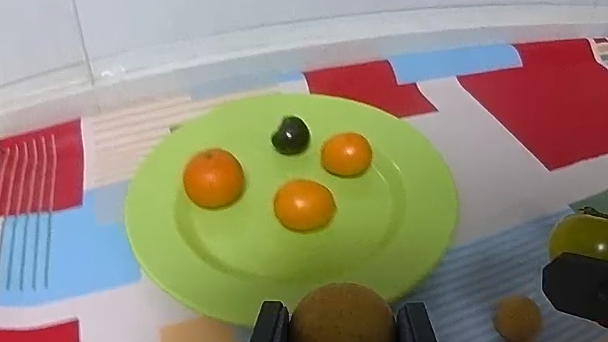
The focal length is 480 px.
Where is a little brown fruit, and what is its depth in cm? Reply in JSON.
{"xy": [516, 318], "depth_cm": 24.1}
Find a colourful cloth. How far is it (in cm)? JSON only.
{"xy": [552, 115], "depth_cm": 42.7}
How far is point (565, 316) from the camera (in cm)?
26.3
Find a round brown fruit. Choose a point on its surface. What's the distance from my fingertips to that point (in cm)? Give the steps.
Where the fingertips would meet: pixel (341, 319), depth: about 13.1 cm
Round brown fruit: pixel (342, 339), depth: about 10.9 cm
Ahead = object depth - fingertip depth = 10.9 - 13.1 = -2.2 cm
Right of the fingertips: about 0.0 cm
Down from the fingertips: about -0.1 cm
Distance = sqrt(ahead^2 + right^2 + down^2) = sqrt((-2.2)^2 + 0.0^2 + (-0.1)^2) = 2.2 cm
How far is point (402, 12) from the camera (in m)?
0.449
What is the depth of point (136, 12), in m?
0.355
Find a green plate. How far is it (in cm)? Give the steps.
Location: (409, 242)
Edges: (125, 233), (452, 176)
Apparent size = sqrt((452 - 125)^2 + (233 - 176)^2) = 332 px
Real size: about 21.8 cm
Distance = focal length * real size / apparent size = 480 * 21.8 / 332 = 31.5 cm
